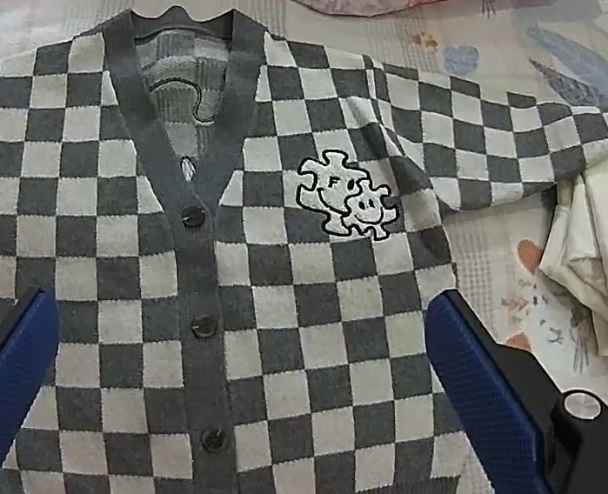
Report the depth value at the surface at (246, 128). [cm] 62.2
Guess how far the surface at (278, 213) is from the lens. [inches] 23.4
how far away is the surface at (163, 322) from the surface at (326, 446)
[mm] 209
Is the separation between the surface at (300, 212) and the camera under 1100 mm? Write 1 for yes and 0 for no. 1
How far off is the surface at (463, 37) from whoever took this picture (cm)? 75.2
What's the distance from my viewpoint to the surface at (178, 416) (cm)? 50.0
